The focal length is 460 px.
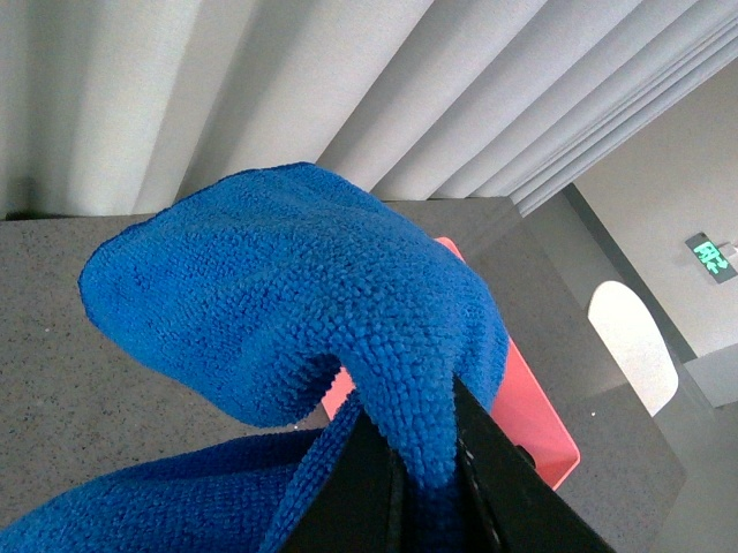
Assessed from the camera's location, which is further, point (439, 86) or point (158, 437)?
point (439, 86)

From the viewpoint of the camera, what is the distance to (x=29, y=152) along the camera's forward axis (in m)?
0.408

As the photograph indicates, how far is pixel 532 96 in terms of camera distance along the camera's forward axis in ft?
2.060

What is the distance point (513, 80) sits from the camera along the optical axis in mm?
591

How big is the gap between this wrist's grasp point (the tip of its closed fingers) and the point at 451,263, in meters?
0.031

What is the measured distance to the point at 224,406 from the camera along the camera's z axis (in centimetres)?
11.7

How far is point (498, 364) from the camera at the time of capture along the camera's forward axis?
0.130m

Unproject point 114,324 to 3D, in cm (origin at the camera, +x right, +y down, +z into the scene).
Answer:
(-7.6, 1.2, 13.7)

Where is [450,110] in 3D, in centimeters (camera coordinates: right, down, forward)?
(10.9, -23.2, 61.3)

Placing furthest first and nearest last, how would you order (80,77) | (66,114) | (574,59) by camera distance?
1. (574,59)
2. (66,114)
3. (80,77)

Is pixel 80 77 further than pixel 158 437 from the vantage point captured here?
No

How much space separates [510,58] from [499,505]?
59.9 centimetres

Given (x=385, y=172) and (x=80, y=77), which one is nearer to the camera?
(x=80, y=77)

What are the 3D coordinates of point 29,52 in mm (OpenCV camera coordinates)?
(-240, -164, 323)

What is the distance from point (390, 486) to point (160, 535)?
6.0cm

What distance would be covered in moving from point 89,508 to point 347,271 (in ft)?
0.259

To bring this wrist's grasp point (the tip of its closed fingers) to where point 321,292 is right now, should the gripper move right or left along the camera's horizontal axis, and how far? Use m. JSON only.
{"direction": "left", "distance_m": 0.018}

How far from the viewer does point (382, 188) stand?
2.424 ft

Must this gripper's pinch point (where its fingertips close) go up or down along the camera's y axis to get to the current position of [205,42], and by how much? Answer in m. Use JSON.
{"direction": "up", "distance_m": 0.206}

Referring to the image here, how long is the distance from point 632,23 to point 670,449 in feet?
2.496

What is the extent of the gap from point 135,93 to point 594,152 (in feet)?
2.787

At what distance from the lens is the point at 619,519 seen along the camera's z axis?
2.266ft

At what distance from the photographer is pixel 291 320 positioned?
89mm

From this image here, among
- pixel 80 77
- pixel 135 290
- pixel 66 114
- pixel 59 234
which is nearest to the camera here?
pixel 135 290

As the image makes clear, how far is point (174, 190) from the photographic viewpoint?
1.692 ft

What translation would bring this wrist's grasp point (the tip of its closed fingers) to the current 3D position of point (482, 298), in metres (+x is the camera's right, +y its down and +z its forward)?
(0.022, -0.017, 0.022)
